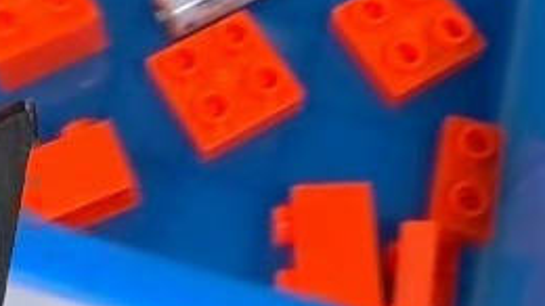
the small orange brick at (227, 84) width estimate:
0.030 m
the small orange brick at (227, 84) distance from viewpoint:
0.209 m
